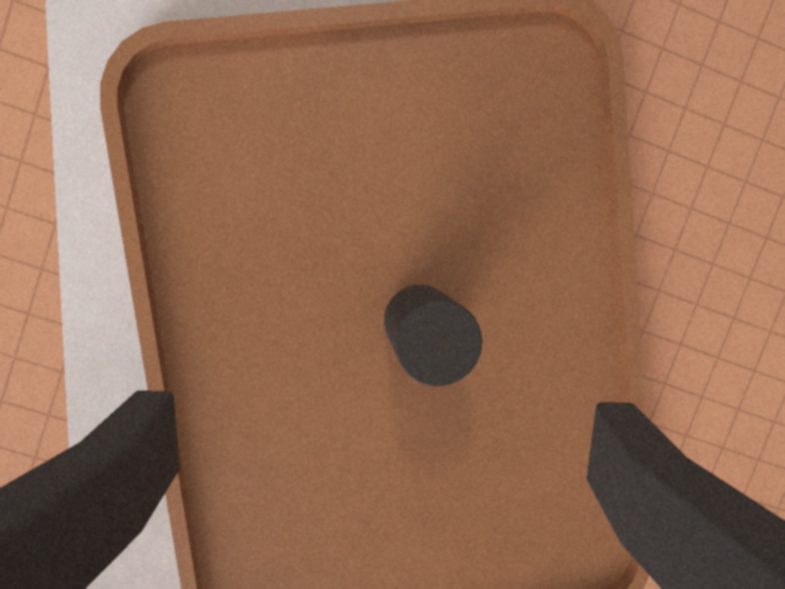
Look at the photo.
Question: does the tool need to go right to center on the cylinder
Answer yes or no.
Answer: yes

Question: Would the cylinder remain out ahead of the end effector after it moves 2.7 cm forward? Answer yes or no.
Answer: yes

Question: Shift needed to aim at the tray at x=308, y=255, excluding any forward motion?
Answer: 3.2 cm to the left and 1.9 cm up

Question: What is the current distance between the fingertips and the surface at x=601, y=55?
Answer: 18.3 cm

